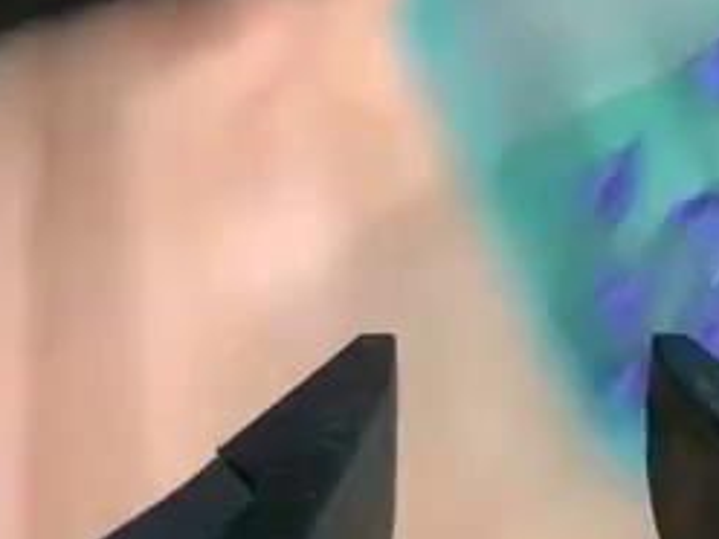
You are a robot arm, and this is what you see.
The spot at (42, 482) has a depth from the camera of 10.1 in.
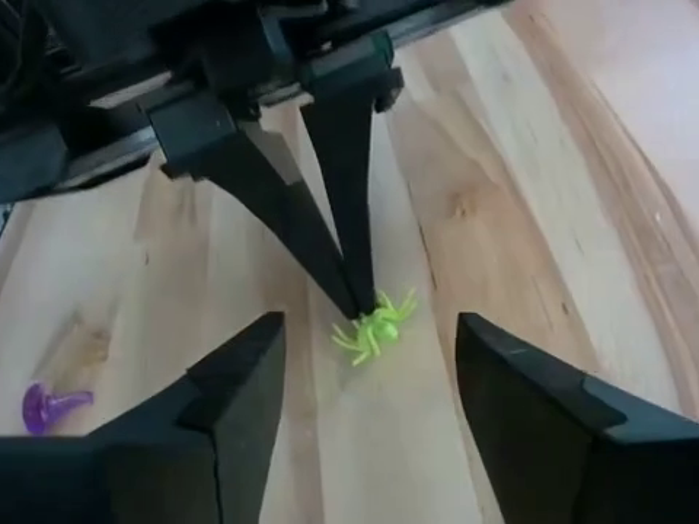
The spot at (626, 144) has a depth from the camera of 7.0 in.
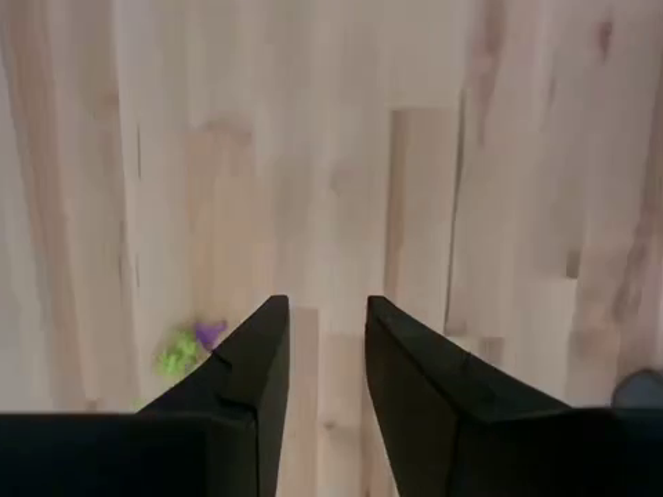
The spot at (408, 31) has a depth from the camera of 11.1 in.
